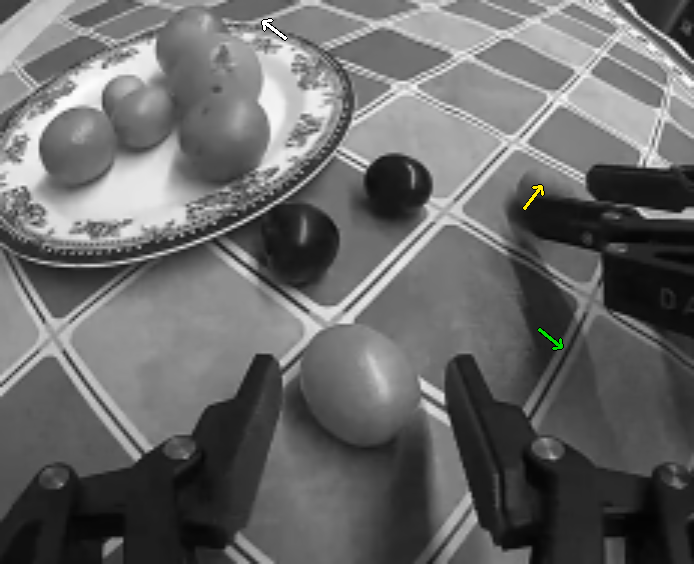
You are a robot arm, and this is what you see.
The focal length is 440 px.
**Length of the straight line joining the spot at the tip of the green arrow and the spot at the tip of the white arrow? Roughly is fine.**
~32 cm

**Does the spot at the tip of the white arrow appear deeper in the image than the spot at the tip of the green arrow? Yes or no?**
Yes

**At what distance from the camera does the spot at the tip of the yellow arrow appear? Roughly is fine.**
~18 cm

